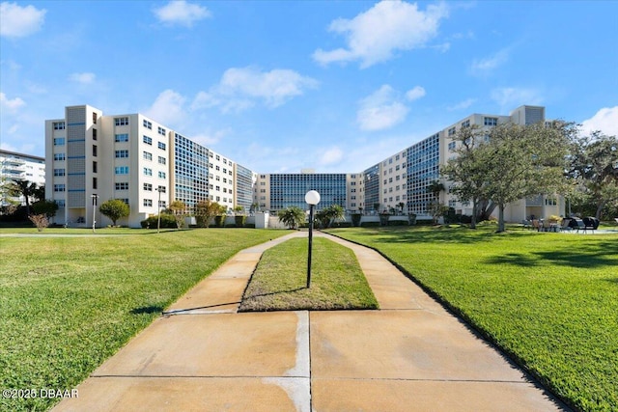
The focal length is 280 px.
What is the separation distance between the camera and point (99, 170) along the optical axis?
43.5 meters

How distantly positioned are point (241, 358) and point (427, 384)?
7.45ft

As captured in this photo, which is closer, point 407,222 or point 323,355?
point 323,355

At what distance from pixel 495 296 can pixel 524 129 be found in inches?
1310

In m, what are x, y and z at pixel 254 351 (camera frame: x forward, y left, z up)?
(3.86, 0.75, -2.01)

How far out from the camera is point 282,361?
3605 mm

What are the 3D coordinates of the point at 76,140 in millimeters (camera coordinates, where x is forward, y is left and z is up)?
(42562, 35241, 9964)

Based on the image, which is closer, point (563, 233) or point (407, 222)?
point (563, 233)

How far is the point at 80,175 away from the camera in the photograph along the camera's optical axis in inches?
1676

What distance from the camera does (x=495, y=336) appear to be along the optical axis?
13.4ft

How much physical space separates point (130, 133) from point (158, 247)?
121 ft

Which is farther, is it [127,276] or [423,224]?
[423,224]

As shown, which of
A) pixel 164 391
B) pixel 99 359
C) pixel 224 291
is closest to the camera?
pixel 164 391

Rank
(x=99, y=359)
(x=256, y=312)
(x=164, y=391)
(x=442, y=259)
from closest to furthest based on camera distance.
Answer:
(x=164, y=391)
(x=99, y=359)
(x=256, y=312)
(x=442, y=259)

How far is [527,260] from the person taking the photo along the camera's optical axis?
32.5 feet

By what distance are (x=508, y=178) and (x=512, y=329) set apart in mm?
22033

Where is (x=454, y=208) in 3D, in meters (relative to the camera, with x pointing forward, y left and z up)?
(44.94, -23.28, -0.46)

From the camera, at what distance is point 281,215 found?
33.5 metres

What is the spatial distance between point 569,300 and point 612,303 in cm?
68

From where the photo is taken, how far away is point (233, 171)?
72438mm

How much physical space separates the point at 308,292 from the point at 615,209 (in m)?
60.7

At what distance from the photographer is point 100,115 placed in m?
44.4

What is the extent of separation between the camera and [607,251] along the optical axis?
11.9 meters
